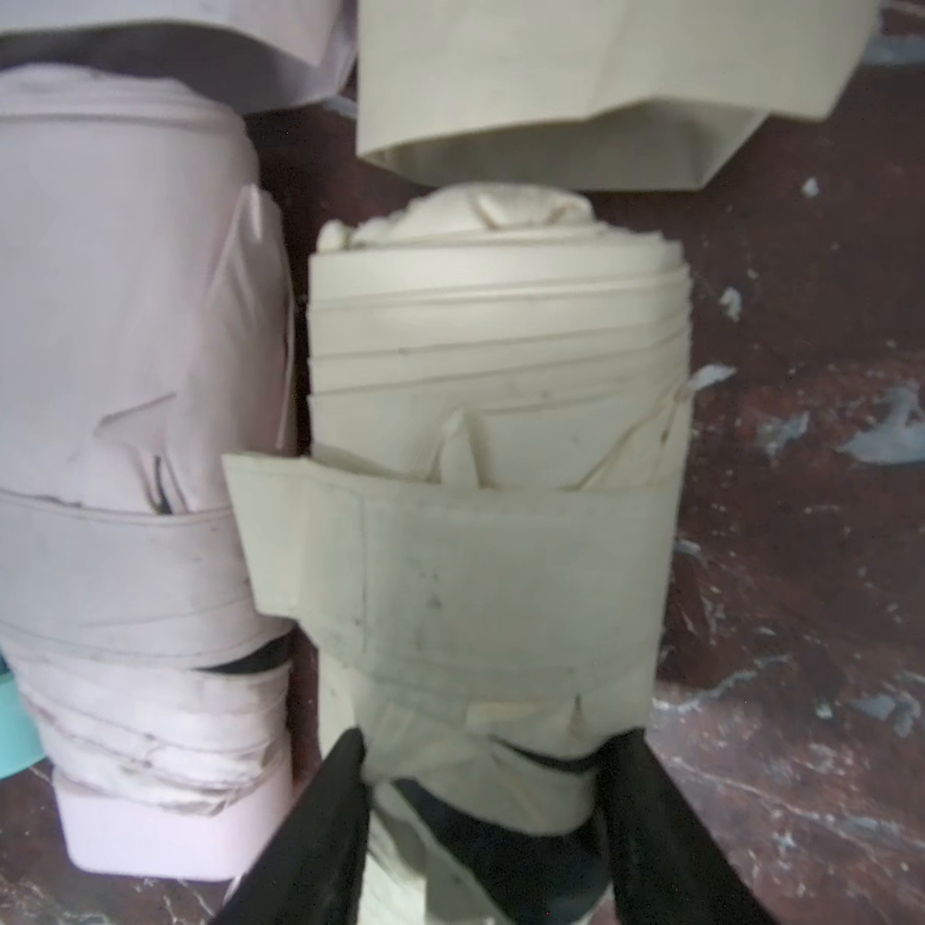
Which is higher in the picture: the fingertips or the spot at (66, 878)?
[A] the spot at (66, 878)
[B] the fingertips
B
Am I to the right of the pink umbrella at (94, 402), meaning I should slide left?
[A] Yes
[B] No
A
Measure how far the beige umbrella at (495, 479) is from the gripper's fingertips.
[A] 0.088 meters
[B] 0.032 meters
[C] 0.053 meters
C
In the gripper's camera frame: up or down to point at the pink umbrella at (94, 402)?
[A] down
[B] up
B
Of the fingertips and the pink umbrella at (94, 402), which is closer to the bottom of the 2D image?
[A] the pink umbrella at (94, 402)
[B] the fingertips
B
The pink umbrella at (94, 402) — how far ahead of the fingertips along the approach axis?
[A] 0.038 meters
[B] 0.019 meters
B
